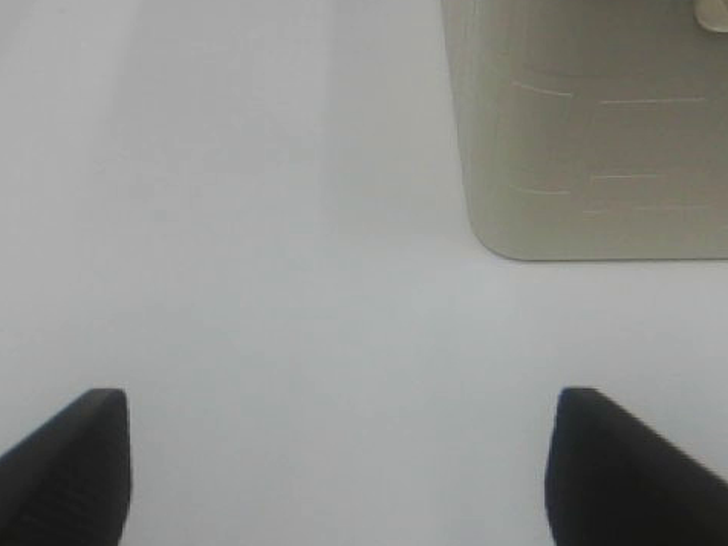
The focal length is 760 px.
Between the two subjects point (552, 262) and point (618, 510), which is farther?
point (552, 262)

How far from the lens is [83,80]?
470 millimetres

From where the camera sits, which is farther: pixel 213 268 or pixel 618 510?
pixel 213 268

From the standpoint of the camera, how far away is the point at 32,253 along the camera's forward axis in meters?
0.391

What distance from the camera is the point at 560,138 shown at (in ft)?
1.078

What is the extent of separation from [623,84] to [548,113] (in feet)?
0.101

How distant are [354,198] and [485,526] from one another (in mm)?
185

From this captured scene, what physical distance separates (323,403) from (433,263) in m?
0.097

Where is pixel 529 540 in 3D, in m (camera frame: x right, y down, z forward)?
(0.066, 0.107, 0.316)

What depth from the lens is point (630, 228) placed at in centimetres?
37.7

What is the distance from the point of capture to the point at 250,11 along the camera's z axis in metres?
0.518

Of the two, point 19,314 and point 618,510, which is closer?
point 618,510

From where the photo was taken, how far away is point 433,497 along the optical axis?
325mm

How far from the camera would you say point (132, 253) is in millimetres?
393

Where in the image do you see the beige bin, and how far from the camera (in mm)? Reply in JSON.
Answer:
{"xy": [612, 101], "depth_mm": 310}

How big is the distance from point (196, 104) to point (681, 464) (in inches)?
16.16

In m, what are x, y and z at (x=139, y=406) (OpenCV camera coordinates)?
(-0.101, 0.060, 0.343)

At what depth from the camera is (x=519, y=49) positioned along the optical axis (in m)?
0.302
